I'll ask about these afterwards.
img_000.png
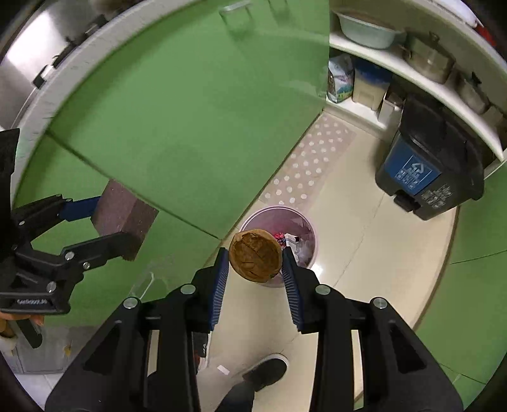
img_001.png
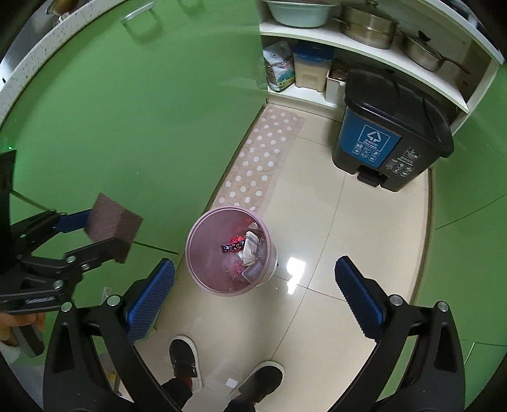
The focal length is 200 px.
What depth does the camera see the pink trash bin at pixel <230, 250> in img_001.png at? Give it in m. Estimated at 0.599 meters.
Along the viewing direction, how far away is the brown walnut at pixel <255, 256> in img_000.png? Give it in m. 0.121 meters.
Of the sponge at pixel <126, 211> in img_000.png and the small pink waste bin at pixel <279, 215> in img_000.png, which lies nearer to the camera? The sponge is the nearer one.
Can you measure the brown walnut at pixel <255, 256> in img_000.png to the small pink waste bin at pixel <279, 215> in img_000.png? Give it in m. Just about 0.438 meters.
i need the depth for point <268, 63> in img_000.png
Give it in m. The camera is 0.378 meters from point <268, 63> in img_000.png.
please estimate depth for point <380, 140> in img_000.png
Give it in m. Its depth is about 0.809 meters.
